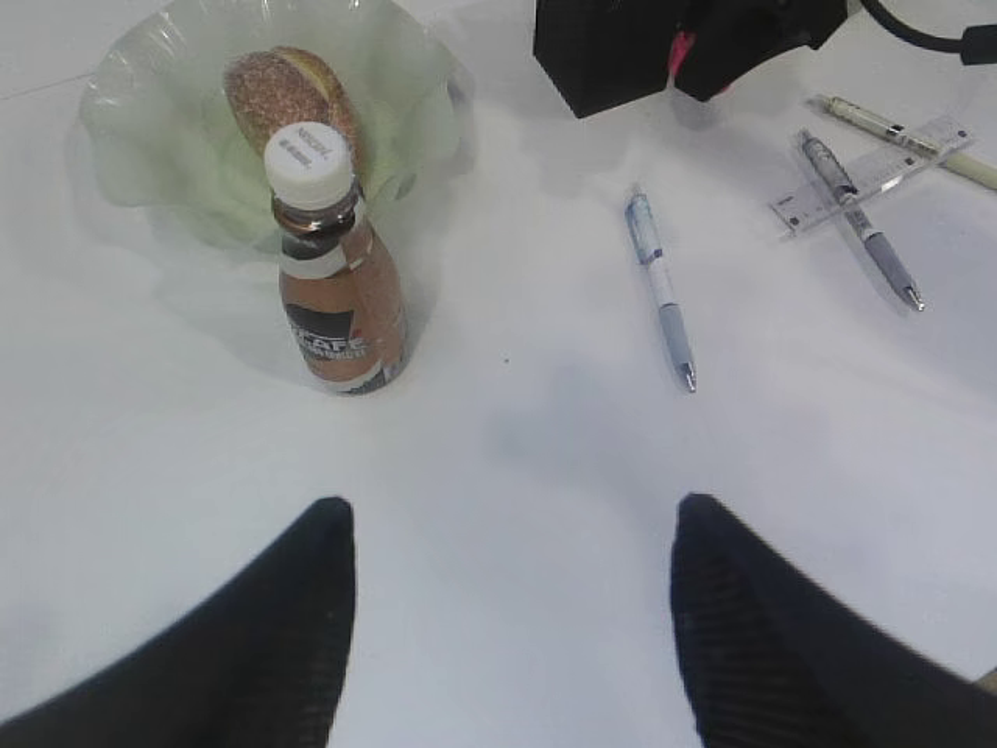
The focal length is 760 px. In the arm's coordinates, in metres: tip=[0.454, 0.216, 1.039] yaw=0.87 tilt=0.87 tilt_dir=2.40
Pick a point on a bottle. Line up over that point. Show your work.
Bottle: pixel (340, 289)
Where the gripper would land: (474, 694)
Offset right in the picture ≈ -0.066 m
Offset up in the picture ≈ 0.155 m
Picture right, in the arm's axes = (cos(yaw), sin(yaw)) = (cos(0.87), sin(0.87)) = (0.645, 0.764)
Picture up, in the arm's axes = (-sin(yaw), cos(yaw)) = (-0.764, 0.645)
Move = offset right * picture right + offset up * picture up = -0.066 * (0.645, 0.764) + 0.155 * (-0.764, 0.645) = (-0.161, 0.050) m
New position = tip + move = (0.454, 0.216) + (-0.161, 0.050) = (0.293, 0.266) m
Distance to move = sqrt((-0.161)^2 + 0.050^2) = 0.169 m
Lined up before moving (within 0.02 m)? 0.169 >= 0.02, so no
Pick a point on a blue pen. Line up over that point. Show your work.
Blue pen: pixel (639, 211)
Where the gripper would land: (474, 694)
Offset right in the picture ≈ 0.095 m
Offset up in the picture ≈ 0.277 m
Picture right, in the arm's axes = (cos(yaw), sin(yaw)) = (cos(0.87), sin(0.87)) = (0.645, 0.764)
Picture up, in the arm's axes = (-sin(yaw), cos(yaw)) = (-0.764, 0.645)
Move = offset right * picture right + offset up * picture up = 0.095 * (0.645, 0.764) + 0.277 * (-0.764, 0.645) = (-0.150, 0.251) m
New position = tip + move = (0.454, 0.216) + (-0.150, 0.251) = (0.304, 0.467) m
Distance to move = sqrt((-0.150)^2 + 0.251^2) = 0.292 m
Lined up before moving (within 0.02 m)? 0.292 >= 0.02, so no
